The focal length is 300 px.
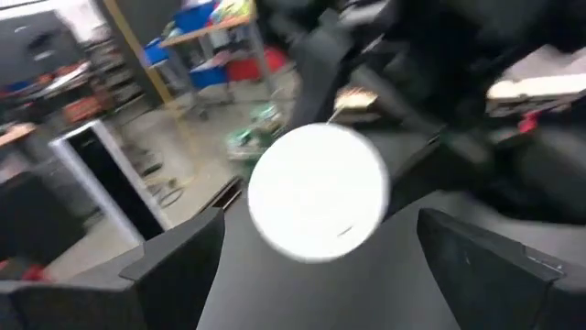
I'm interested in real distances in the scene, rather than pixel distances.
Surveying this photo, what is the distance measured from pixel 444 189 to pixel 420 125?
3.6 cm

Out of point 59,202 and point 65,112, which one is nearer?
point 59,202

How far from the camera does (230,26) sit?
2720 millimetres

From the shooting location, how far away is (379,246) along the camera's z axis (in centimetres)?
35.9

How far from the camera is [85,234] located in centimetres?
226.4

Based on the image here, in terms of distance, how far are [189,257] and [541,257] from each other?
85mm

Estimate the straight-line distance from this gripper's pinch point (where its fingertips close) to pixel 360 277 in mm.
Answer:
253

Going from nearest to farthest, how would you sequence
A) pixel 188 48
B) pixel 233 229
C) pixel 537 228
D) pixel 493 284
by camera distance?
pixel 493 284 < pixel 537 228 < pixel 233 229 < pixel 188 48

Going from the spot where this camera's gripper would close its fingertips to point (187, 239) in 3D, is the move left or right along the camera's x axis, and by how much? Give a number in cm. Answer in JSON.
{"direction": "left", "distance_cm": 3.8}

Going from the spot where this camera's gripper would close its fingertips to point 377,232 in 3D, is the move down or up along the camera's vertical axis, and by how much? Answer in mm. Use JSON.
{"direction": "down", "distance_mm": 63}

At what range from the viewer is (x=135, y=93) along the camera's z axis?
463.6 cm

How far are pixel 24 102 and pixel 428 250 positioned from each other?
3.223 meters

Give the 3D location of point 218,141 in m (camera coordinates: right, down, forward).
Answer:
(-0.808, -0.275, 3.104)

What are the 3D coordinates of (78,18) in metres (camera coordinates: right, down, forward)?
(-2.792, -1.913, 3.767)

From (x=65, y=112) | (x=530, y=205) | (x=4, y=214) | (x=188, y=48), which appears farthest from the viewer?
(x=188, y=48)

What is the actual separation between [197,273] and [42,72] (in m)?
3.207

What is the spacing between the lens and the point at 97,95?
2883 mm

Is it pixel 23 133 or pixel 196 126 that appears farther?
pixel 196 126

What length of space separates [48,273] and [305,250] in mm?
2616

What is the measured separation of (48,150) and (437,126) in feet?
10.567

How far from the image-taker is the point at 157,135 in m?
3.853

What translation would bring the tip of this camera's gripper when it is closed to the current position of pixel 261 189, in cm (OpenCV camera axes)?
(-2.1, -1.2, -1.1)

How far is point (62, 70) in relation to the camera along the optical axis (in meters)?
2.488

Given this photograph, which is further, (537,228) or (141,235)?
(141,235)

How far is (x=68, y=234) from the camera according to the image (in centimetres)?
215.7

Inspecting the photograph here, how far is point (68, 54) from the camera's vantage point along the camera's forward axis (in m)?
2.481

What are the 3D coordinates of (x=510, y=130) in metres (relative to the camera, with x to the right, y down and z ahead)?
(0.337, -0.058, 0.461)
